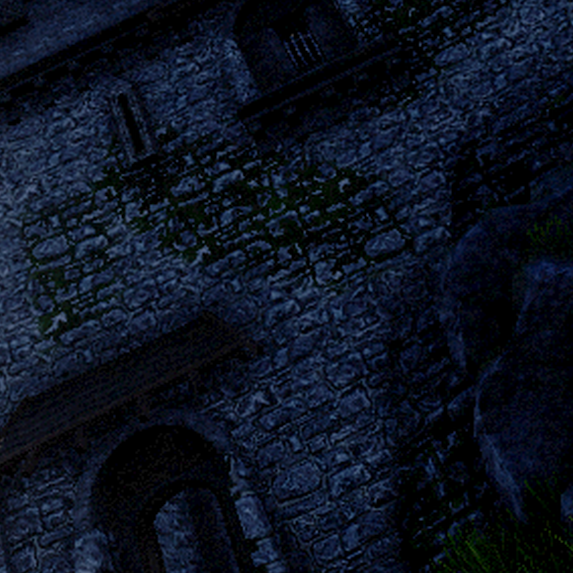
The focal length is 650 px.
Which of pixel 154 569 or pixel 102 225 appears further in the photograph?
pixel 102 225

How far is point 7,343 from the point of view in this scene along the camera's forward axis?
15.3 metres

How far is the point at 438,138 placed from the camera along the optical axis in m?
14.1

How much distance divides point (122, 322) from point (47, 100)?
266 inches

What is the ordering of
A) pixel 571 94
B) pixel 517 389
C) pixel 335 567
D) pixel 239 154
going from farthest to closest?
pixel 239 154 > pixel 571 94 > pixel 335 567 > pixel 517 389

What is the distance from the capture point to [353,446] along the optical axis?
1266cm

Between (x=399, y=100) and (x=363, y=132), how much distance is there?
46.4 inches

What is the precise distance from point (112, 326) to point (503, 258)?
8.60 meters

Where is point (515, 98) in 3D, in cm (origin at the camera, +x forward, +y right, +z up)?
(1385, 518, 427)

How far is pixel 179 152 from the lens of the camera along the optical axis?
15.7m

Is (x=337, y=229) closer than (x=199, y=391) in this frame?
No

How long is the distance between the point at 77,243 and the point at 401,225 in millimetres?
7604

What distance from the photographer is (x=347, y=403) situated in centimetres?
1292

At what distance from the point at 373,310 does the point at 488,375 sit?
421 centimetres

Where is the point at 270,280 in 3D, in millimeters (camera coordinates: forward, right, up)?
(14112, -319, 191)

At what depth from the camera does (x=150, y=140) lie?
15.9m

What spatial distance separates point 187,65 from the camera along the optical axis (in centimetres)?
1653

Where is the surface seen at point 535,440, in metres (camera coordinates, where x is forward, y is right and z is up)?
(8.89, 3.40, -2.06)

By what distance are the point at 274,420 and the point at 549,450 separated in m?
5.81

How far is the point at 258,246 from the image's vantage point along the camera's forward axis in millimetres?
14437

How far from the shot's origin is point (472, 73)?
47.0ft

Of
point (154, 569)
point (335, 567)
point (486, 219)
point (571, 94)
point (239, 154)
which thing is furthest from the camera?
point (239, 154)

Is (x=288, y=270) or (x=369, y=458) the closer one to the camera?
(x=369, y=458)
